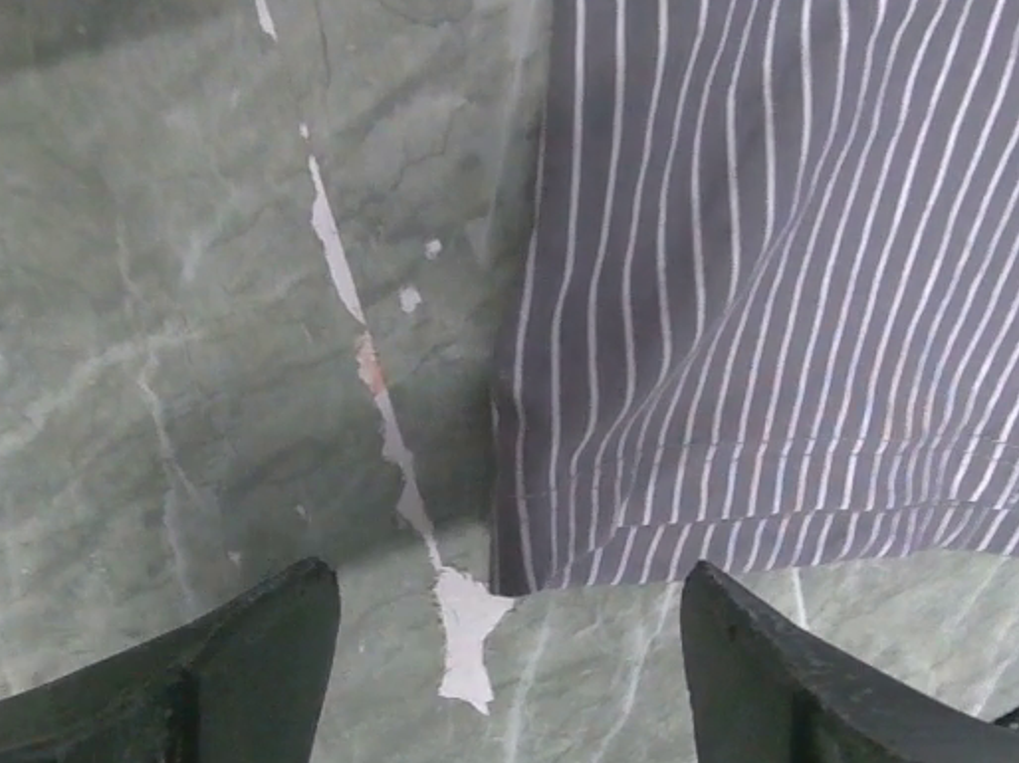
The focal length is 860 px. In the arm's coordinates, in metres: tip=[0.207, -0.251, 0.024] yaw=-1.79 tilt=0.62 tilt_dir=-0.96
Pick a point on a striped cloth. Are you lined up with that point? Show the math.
Striped cloth: at (950, 286)
Where the gripper would land if lowered vertically: (472, 534)
Error right in the picture ≈ 0.107 m
Error up in the picture ≈ 0.038 m
Picture right, in the arm's axes = (cos(yaw), sin(yaw)) = (cos(-1.79), sin(-1.79)) = (-0.217, -0.976)
Picture up, in the arm's axes = (-sin(yaw), cos(yaw)) = (0.976, -0.217)
Move = error right × picture right + error up × picture up = 0.107 × (-0.217, -0.976) + 0.038 × (0.976, -0.217) = (0.014, -0.113) m
New position = tip + move = (0.207, -0.251) + (0.014, -0.113) = (0.221, -0.364) m
Distance to move = √(0.014² + (-0.113)²) = 0.114 m
Lined up (within 0.02 m)? 0.114 ≥ 0.02, so no
